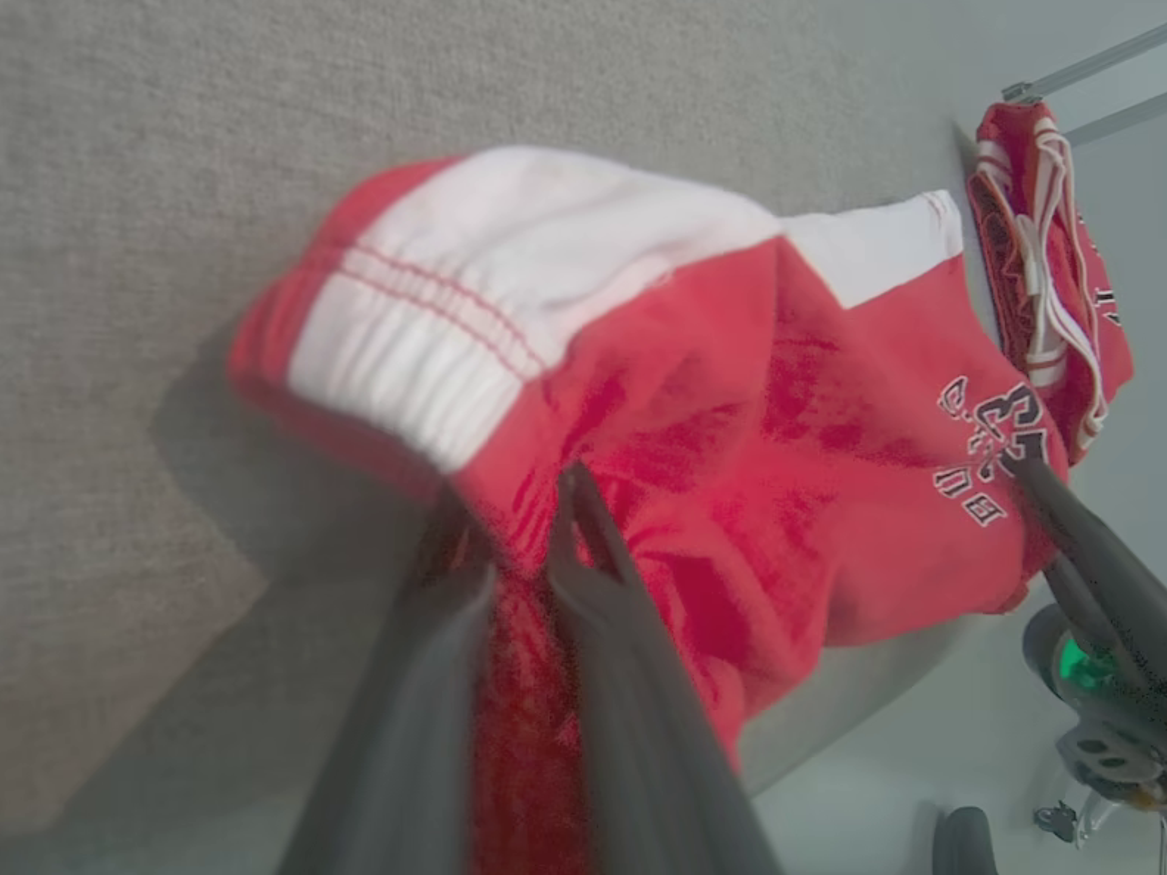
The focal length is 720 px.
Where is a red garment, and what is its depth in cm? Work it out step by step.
Position in the image: (1061, 327)
Edges: (995, 105), (1092, 439)
Size in pixels = √((1092 − 995)² + (439 − 105)²) = 348 px
Physical size ≈ 17.8 cm
Depth = focal length × physical size ÷ size in pixels = 720 × 17.8 ÷ 348 = 36.8 cm
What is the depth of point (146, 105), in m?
0.113
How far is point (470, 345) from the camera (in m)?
0.084
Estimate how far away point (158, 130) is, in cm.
11.4
